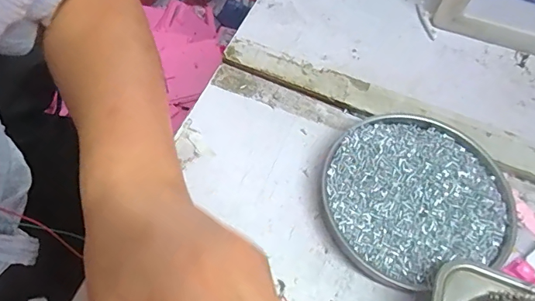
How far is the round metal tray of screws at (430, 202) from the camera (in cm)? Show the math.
Endpoints: (322, 205), (515, 205)
True size ≈ 14.4 cm
Apparent size = 515 − 322 = 193 px
Focal length ≈ 440 px
Distance from the camera = focal length × true size ÷ apparent size = 440 × 14.4 ÷ 193 = 32.8 cm
